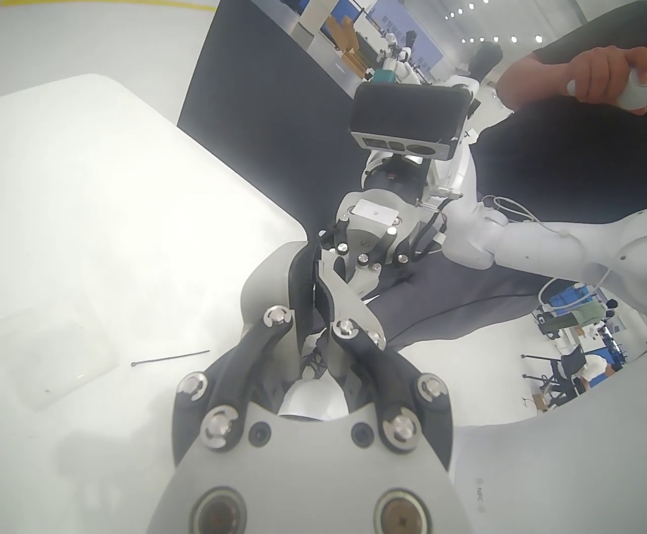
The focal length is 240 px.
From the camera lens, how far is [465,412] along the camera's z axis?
6.825 feet

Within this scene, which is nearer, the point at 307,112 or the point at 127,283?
the point at 127,283

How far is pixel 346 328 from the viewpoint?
0.085 metres

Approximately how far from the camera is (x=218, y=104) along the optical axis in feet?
2.375

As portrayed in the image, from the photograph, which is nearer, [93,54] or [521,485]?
[521,485]

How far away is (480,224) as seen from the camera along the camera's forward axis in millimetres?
397

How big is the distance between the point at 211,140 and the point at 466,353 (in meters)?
3.126

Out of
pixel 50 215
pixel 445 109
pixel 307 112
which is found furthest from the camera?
pixel 307 112

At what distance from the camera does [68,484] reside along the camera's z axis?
0.689 feet

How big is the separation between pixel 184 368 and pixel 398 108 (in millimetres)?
379

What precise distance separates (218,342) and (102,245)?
0.724ft

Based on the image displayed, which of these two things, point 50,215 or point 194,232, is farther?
point 194,232

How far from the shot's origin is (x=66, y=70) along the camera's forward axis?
1.132m

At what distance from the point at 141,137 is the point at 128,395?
1.546ft

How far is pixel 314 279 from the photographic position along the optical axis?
0.120 metres

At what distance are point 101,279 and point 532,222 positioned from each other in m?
0.665

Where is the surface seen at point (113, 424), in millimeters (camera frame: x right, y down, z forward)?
(-228, 179, 257)

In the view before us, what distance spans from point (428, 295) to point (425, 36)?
650.1 centimetres

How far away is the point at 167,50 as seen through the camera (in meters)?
1.748

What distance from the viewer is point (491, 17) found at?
4.427 m

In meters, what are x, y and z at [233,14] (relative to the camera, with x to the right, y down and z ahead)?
(-0.206, -0.640, 0.568)

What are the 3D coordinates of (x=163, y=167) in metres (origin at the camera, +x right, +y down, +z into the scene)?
(-0.299, -0.197, 0.467)

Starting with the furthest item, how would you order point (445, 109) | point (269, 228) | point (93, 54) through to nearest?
point (93, 54) > point (269, 228) > point (445, 109)
